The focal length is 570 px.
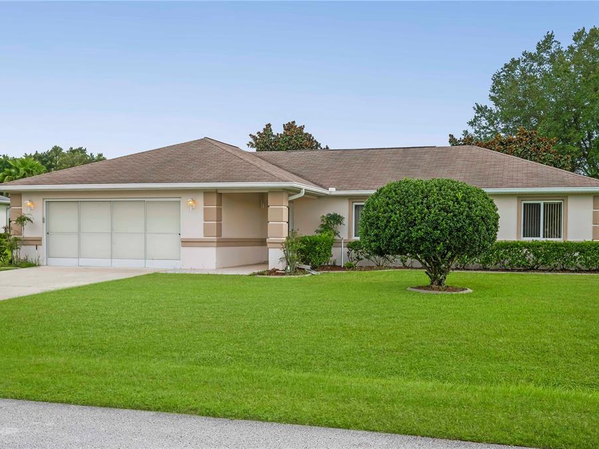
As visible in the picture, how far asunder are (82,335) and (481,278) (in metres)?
9.84

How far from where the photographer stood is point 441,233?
11.2 metres

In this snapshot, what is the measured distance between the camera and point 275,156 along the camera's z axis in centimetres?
2359

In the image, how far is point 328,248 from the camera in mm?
17364

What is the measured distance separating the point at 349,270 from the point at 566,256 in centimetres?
619

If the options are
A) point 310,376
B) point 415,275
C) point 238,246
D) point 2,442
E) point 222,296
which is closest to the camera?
point 2,442

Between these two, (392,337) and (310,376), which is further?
(392,337)

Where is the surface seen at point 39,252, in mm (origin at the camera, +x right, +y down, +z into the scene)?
(-8387, 904, 18289)

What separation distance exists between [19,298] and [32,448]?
768 centimetres

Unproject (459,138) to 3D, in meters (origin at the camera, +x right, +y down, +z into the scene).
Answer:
(11.32, -6.06, 40.33)

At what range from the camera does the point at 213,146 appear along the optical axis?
19970 millimetres

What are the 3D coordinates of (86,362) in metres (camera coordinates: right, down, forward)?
(-2.36, 1.53, 6.29)

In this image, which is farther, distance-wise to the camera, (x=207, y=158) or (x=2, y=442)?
(x=207, y=158)

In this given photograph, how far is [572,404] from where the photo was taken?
4.85 meters

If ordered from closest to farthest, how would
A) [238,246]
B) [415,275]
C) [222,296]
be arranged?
1. [222,296]
2. [415,275]
3. [238,246]

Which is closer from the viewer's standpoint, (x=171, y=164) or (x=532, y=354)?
(x=532, y=354)

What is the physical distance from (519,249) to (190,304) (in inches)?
419

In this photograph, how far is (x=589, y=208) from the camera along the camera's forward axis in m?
17.3

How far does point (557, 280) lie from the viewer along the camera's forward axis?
1363 cm

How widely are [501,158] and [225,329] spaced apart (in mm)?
15574

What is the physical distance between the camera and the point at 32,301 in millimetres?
10430

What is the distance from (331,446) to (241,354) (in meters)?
2.77

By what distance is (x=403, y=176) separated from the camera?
19.7 metres
